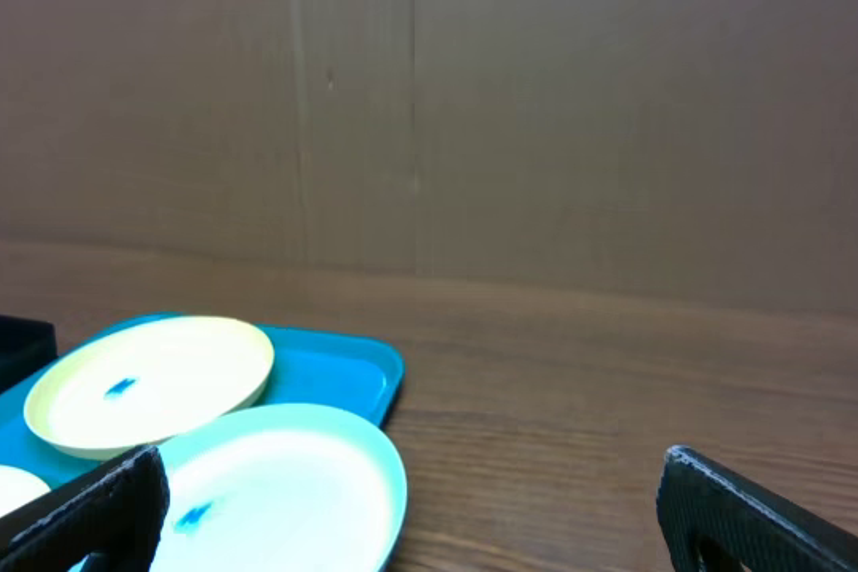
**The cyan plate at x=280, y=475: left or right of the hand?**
Left

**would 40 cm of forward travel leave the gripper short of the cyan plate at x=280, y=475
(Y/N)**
N

